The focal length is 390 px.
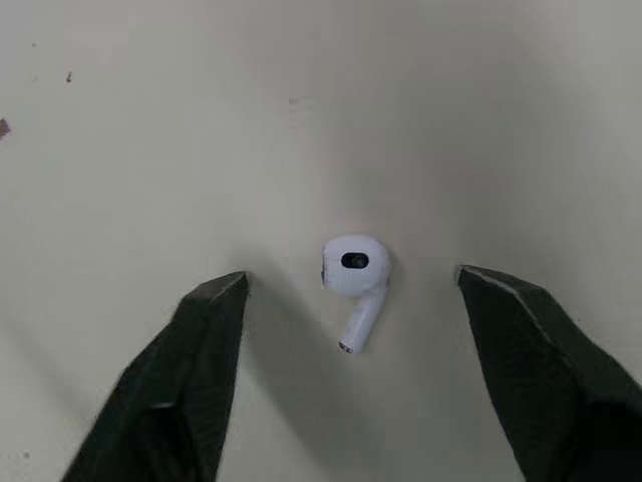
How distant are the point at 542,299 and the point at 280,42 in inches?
3.24

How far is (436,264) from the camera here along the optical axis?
10.3 centimetres

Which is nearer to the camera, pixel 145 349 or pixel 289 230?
pixel 145 349

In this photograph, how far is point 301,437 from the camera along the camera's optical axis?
11.0cm

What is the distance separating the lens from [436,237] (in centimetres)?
10.2

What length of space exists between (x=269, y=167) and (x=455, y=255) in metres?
0.053

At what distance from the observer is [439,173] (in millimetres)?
100

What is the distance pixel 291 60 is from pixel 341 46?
1.3 centimetres

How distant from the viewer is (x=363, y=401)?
0.108 metres

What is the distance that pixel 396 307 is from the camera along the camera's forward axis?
0.105m

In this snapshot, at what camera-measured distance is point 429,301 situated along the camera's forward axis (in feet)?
0.342

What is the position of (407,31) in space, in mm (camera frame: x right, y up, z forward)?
(21, 52, 95)

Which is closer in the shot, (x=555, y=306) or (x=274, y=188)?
(x=555, y=306)

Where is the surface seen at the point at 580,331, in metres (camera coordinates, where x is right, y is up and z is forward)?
(0.045, -0.015, 0.067)

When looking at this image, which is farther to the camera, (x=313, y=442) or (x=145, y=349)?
(x=313, y=442)

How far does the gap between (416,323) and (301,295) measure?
3.2 cm

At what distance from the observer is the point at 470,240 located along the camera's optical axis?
10.2 cm

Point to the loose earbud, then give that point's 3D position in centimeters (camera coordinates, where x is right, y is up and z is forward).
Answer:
[354,273], at (0.8, -0.8, 10.0)
